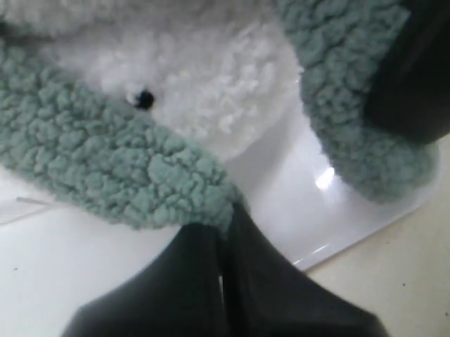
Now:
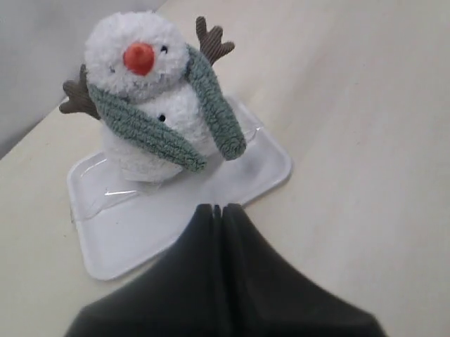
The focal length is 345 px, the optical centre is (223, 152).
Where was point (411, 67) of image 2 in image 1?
out of view
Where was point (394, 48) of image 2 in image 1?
out of view
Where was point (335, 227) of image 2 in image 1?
out of view
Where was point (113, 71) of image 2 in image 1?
out of view
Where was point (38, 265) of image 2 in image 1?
out of view
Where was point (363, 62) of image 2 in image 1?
out of view
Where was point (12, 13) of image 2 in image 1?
out of view
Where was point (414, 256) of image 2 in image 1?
out of view
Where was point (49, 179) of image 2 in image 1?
out of view
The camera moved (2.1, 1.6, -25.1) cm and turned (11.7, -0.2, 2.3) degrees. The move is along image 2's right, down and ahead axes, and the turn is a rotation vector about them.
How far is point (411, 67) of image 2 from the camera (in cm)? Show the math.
Match in image 1: out of view, so can't triangulate
Estimated depth: about 47.6 cm
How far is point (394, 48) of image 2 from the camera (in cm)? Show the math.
Match in image 1: out of view, so can't triangulate
Estimated depth: about 50.8 cm
